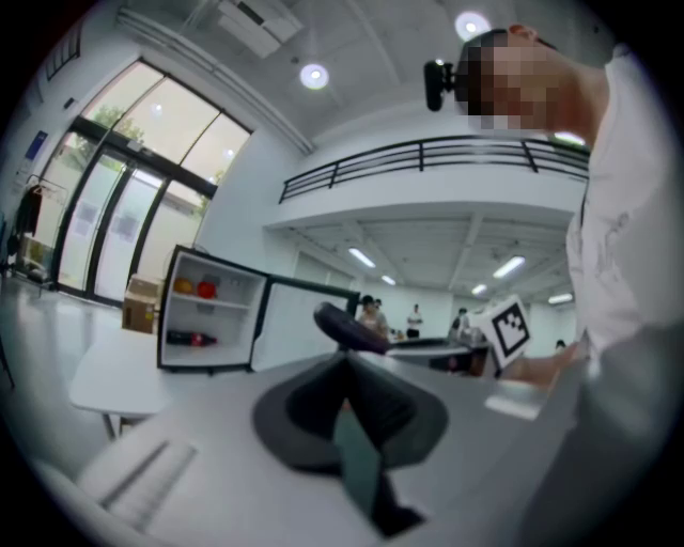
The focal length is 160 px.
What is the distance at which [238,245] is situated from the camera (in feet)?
9.587

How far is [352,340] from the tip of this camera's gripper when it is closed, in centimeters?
10.7

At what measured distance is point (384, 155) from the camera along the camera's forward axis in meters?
2.262

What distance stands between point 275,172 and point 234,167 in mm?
987

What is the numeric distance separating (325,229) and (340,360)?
11.688 feet

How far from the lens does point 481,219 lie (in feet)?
5.094

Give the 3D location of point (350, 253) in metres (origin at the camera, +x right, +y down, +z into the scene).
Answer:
(0.197, -0.560, 4.523)

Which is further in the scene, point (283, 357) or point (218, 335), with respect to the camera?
point (218, 335)

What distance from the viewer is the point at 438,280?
4.829m

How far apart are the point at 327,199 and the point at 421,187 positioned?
1410 millimetres

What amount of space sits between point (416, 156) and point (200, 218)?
3.983 meters

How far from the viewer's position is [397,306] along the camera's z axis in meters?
5.852

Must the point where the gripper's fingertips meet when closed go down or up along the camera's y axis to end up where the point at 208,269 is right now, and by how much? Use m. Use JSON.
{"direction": "up", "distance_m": 0.071}

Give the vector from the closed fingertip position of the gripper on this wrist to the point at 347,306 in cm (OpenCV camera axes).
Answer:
(1.0, 6.9, 48.3)

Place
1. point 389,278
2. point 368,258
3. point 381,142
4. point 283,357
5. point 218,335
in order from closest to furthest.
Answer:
1. point 283,357
2. point 218,335
3. point 381,142
4. point 368,258
5. point 389,278

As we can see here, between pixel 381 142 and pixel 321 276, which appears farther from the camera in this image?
pixel 321 276

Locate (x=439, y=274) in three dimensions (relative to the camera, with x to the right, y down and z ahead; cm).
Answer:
(279.8, 1.7, 425.4)

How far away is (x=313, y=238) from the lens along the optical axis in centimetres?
415.8

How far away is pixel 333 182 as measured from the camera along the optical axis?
2.648 m

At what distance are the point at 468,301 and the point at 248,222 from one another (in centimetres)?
726.6

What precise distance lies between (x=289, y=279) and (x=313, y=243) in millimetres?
3938

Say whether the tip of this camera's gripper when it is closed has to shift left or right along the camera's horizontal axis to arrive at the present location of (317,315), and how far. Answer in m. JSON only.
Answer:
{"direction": "left", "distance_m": 0.043}

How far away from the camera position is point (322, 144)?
3575 millimetres

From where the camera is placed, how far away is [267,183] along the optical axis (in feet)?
10.636

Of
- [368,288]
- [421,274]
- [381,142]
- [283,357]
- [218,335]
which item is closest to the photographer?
[283,357]

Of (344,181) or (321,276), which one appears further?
(321,276)

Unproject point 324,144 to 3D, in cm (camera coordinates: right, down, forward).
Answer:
(-48.3, -333.8, 350.2)
